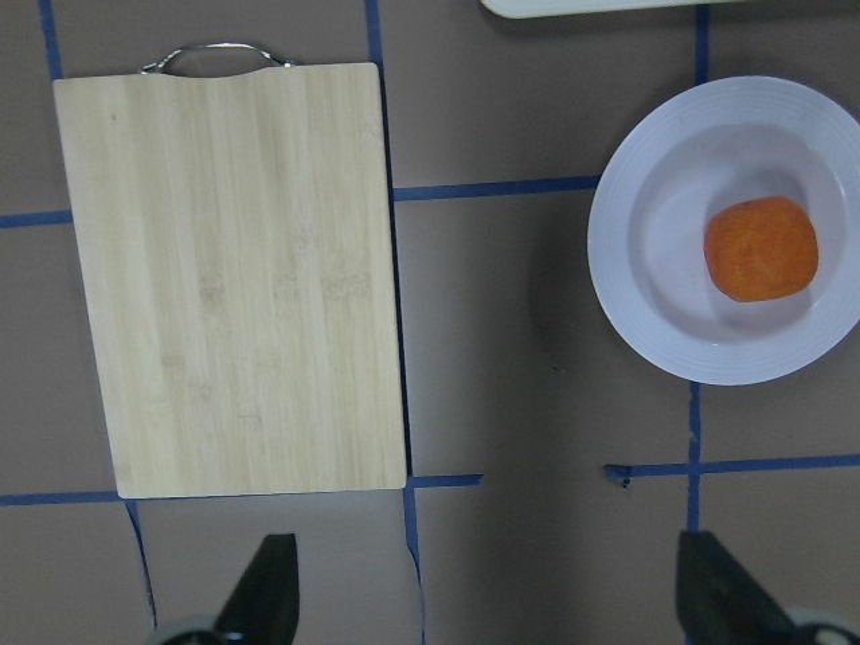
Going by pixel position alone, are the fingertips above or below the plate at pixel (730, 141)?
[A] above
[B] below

B

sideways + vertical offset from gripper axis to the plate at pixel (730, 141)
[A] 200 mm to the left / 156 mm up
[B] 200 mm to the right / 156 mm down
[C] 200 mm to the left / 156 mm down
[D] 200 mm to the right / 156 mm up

D

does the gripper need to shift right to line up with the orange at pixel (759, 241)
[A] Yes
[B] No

A

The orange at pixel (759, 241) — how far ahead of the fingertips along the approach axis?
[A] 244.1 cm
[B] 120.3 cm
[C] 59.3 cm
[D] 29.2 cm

D

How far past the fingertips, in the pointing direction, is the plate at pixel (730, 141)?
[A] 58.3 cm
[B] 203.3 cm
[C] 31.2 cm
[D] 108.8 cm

C

